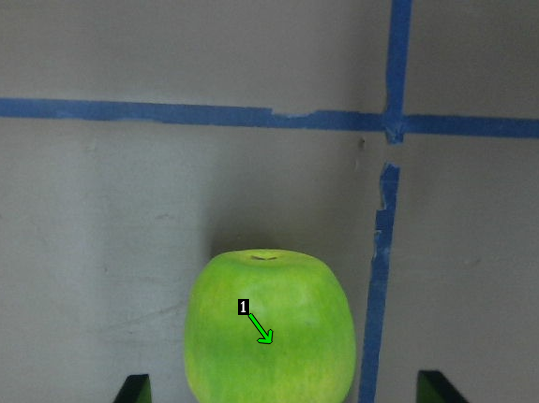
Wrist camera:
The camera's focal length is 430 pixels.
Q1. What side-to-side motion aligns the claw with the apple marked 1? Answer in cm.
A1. The sideways correction needed to align the end effector with the apple marked 1 is 0.4 cm left.

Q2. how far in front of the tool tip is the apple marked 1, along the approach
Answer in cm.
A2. Ignoring sideways offset, the apple marked 1 is ahead of the fingertips along the tool axis by 1.7 cm.

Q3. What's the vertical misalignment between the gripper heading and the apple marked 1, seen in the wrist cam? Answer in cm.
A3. In the tool frame, the up-or-down offset from the tool line to the apple marked 1 is 0.9 cm up.

